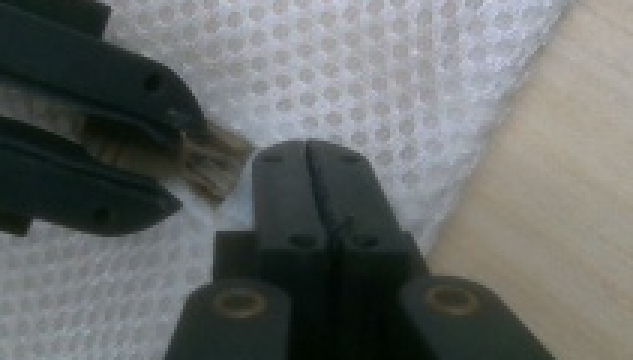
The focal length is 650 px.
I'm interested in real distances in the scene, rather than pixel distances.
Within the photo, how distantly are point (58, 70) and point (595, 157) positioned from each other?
3.25 inches

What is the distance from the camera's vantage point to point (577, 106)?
0.350ft

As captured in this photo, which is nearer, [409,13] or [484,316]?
[484,316]

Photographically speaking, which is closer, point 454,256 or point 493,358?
point 493,358

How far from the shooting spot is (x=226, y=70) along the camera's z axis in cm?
11.0

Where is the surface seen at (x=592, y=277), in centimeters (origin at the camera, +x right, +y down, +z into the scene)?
(4.2, 1.5, 10.7)

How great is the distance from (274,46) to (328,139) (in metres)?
0.019

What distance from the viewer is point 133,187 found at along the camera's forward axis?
9.7 cm

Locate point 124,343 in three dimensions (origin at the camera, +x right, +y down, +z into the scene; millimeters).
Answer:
(-33, 28, 110)

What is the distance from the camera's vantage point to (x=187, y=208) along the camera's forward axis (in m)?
0.110

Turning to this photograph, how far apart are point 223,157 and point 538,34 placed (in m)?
0.053

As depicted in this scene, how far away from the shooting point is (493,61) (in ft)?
0.335

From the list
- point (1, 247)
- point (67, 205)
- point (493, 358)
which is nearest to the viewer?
point (493, 358)

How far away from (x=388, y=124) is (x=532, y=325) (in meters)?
0.039

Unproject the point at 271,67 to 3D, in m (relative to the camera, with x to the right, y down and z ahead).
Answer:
(-0.008, -0.019, 0.109)

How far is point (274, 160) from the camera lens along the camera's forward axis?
0.299 ft

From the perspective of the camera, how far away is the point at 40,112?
11.3 centimetres

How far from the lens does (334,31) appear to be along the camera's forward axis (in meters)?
0.108

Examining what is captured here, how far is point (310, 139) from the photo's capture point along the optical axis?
10.4 centimetres

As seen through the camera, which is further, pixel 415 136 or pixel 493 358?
pixel 415 136

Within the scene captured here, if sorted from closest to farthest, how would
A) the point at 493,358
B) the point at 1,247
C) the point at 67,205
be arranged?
the point at 493,358 → the point at 67,205 → the point at 1,247

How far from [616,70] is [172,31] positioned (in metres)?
0.072

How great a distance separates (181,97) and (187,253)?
27 mm
